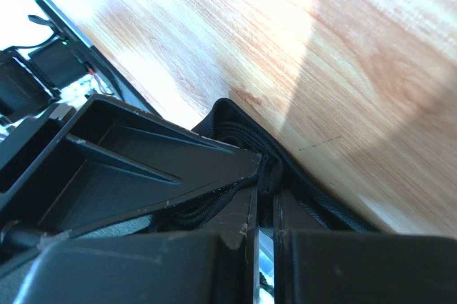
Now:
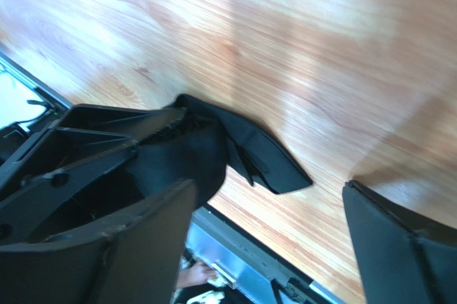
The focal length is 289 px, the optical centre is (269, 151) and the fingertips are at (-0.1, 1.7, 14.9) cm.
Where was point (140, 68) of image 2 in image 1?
[246, 94]
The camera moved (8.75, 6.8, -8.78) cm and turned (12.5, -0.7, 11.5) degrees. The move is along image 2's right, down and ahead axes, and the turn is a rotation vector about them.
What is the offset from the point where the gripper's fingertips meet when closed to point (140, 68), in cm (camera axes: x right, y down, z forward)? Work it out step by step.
Match in image 1: (246, 94)
Lens distortion: small
Corrected for the turn = (246, 94) rotated by (-12.5, 0.7, -11.5) degrees = (245, 163)
Disparity in x = 245 - 140 = 105 px
Pixels from centre = 245 - 269 = -24 px
Depth = (focal length · move right - pixels from centre · move ahead) / disparity = (289 · 8.75 - (-24) · (-8.78)) / 105 = (2528.75 - 210.72) / 105 = 2318.03 / 105 = 22.1 cm
Right of the camera = (x - centre x) · depth / focal length = (140 - 269) · 22.1 / 289 = -9.9 cm
Down from the camera = (y - centre y) · depth / focal length = (68 - 151) · 22.1 / 289 = -6.3 cm
From the fingertips = (right, down, depth) - fingertips = (-9.9, -6.3, 22.1) - (-0.1, 1.7, 14.9) = (-9.8, -8.0, 7.2) cm
Between the fingers? no
